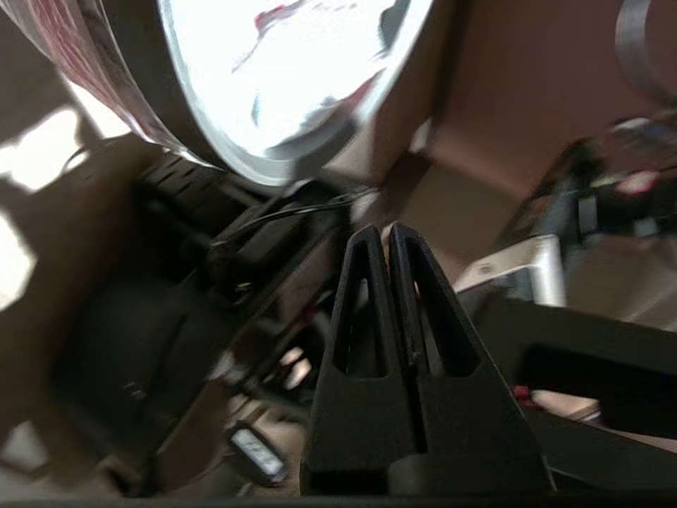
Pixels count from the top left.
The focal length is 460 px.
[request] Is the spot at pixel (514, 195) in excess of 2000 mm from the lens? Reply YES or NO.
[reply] NO
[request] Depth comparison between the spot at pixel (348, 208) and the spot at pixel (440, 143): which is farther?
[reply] the spot at pixel (440, 143)
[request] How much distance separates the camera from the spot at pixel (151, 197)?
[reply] 521 mm
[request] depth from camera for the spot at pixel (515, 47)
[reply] 1045 mm
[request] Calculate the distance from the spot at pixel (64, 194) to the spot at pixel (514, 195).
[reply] 1060 mm
